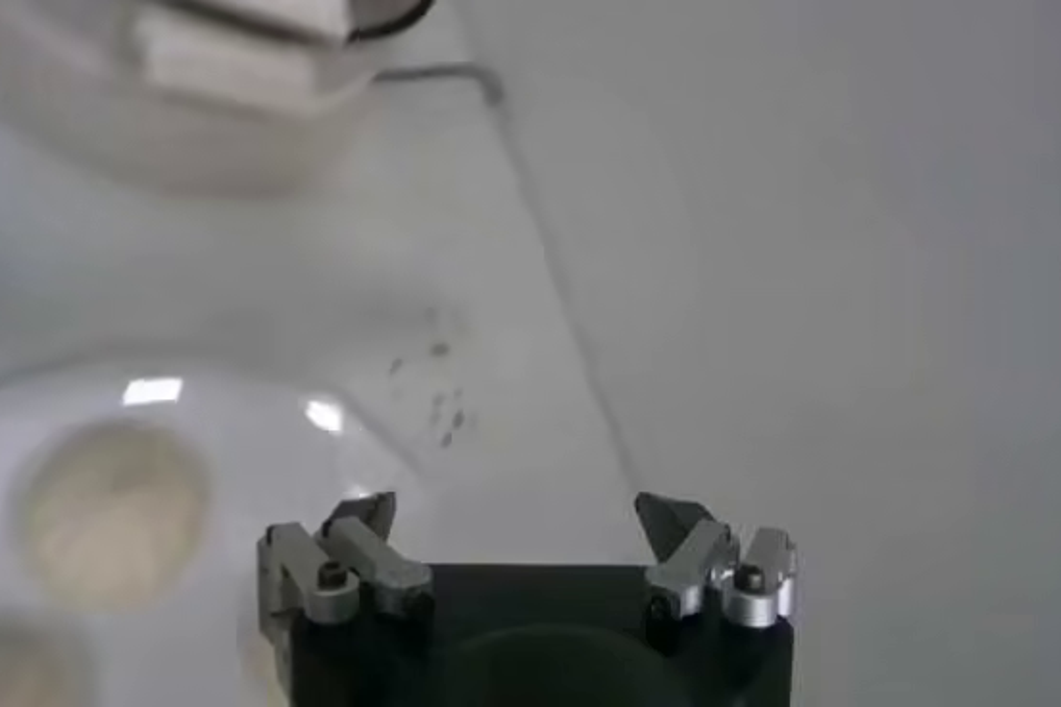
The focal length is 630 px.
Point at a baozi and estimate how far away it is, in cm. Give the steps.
Position in the image: (112, 508)
Endpoints: (57, 450), (172, 578)
Size in the image = sqrt((172 - 57)**2 + (578 - 450)**2) = 172 px
True size ~ 8.4 cm
Distance = focal length * true size / size in the image = 630 * 8.4 / 172 = 30.8 cm
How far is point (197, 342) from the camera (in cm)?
35.0
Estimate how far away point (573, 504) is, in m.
0.459
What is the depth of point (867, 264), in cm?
38.1
